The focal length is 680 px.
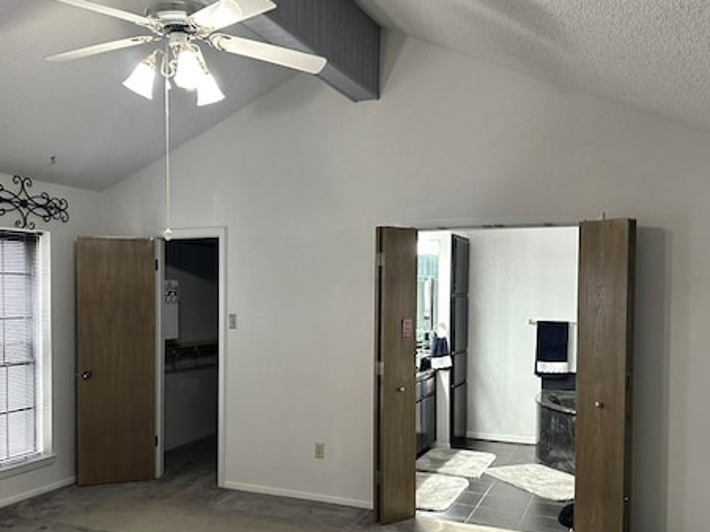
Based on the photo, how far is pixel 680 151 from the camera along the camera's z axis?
4.12 meters

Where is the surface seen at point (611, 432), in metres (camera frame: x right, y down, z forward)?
(1.48, 0.96, 4.01)

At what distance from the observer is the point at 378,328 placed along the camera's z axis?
4.46m

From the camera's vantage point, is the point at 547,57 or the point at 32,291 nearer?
the point at 547,57

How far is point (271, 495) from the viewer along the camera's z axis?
16.3 ft

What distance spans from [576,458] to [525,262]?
3.14 m

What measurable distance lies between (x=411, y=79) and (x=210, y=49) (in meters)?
1.38

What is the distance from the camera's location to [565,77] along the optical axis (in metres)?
4.10

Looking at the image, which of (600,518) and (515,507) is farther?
(515,507)

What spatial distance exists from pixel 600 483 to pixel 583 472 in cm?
11

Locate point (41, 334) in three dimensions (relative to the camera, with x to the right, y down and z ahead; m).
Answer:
(-2.38, 0.52, 4.99)

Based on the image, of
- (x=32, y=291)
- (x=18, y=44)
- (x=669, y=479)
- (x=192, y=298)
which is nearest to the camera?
(x=18, y=44)

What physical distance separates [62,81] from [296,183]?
1.76 metres

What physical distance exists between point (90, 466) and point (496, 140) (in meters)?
3.86

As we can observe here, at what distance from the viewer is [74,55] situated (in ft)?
8.90

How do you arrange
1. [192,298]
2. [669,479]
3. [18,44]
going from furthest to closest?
[192,298]
[669,479]
[18,44]

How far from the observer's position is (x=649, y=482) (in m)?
4.11

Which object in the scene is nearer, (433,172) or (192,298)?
(433,172)

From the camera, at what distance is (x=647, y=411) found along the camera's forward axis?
4.13 m

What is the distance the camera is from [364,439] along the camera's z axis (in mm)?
4794

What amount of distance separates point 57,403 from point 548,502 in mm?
3761

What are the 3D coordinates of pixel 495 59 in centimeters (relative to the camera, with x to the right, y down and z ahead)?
(86, -128, 437)

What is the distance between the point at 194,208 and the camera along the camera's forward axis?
5.33 metres
